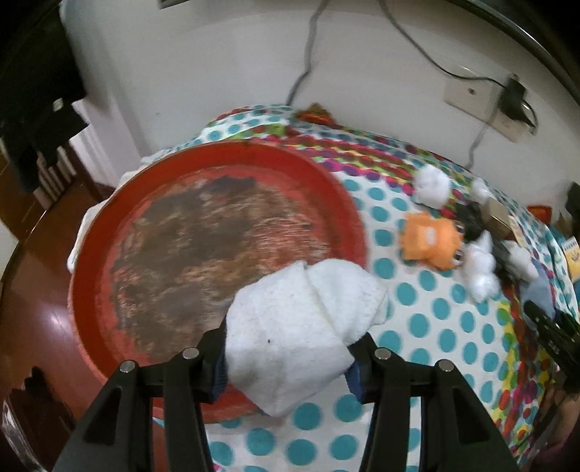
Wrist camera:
- Tell me the distance between the rolled white sock seen at (x=301, y=327) and the red tray seen at (x=326, y=174). No need to be exact.
- 7 inches
- Tell me the distance between the point at (x=309, y=119) and the point at (x=249, y=111). No need to be exact.
- 4 inches
- Tell me the distance between the point at (x=159, y=301) and the point at (x=357, y=275). No need to be exact.
- 7 inches
- Tell me the distance between the point at (x=399, y=171) and the point at (x=430, y=146). No need to be exact.
- 5 inches
- Estimate depth: the rolled white sock seen at (x=301, y=327). No need to be exact.
- 3 inches
